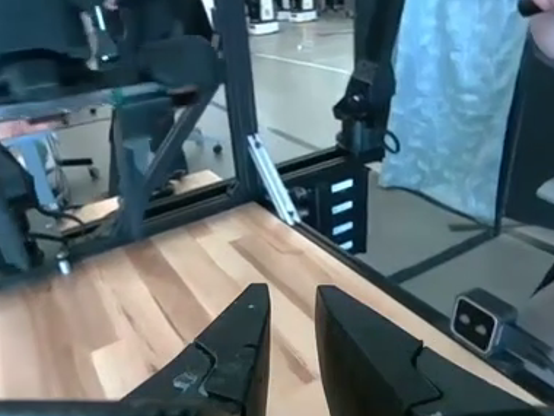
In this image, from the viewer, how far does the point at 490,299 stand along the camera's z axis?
431 millimetres

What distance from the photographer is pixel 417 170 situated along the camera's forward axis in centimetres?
267.1

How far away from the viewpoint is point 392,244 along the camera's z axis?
2.237 m

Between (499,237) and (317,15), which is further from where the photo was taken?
(317,15)

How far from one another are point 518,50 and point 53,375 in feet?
7.226

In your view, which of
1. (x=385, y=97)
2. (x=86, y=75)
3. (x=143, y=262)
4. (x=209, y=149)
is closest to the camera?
(x=86, y=75)

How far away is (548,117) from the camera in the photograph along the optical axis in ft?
6.704

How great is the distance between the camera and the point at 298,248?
0.647m

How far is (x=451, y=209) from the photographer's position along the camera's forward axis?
2.514m

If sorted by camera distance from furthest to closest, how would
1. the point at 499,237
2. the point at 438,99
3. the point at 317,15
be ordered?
the point at 317,15 > the point at 438,99 > the point at 499,237

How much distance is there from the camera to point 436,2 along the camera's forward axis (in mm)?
2289

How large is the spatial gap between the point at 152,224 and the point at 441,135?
2.096 m

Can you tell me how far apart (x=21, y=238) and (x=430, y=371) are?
2.133 feet

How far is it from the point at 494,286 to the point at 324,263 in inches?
60.25

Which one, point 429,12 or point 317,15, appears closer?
point 429,12

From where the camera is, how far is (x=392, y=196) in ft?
8.881

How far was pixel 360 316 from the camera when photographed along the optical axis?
8.6 cm

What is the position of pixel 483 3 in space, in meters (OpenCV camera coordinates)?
(0.897, -0.887, 2.133)

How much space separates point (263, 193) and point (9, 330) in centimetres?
42.1

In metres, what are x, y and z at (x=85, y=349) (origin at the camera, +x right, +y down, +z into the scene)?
(-0.208, 0.153, 0.495)

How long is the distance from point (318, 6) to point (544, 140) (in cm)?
340.2

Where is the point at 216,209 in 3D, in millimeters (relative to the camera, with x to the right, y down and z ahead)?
(-98, 3, 762)

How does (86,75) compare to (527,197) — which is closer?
(86,75)
